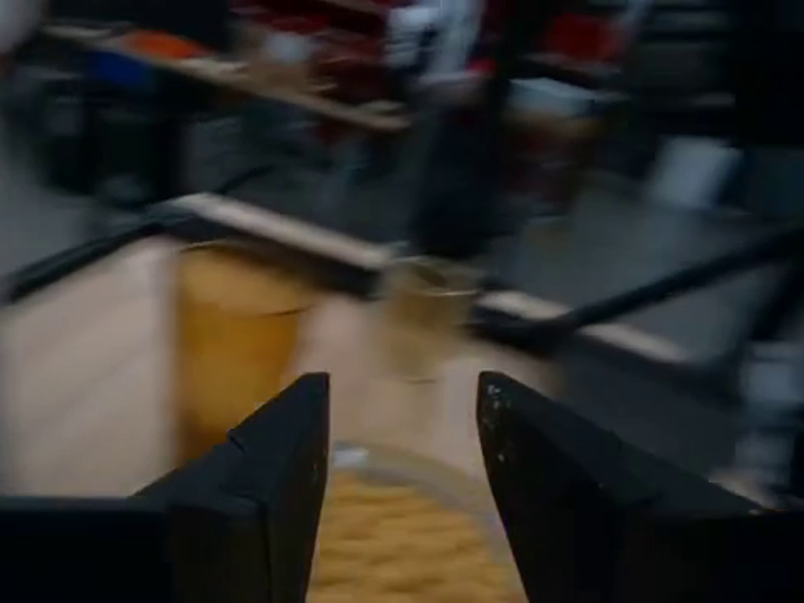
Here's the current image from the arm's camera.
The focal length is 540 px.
Prompt: In this picture, the cup at (253, 344) is left of the gripper or right?
Response: Left

Prompt: How far in front of the end effector tip, along its axis, is the cup at (253, 344)? A rough figure will do.
Response: 0.17 meters

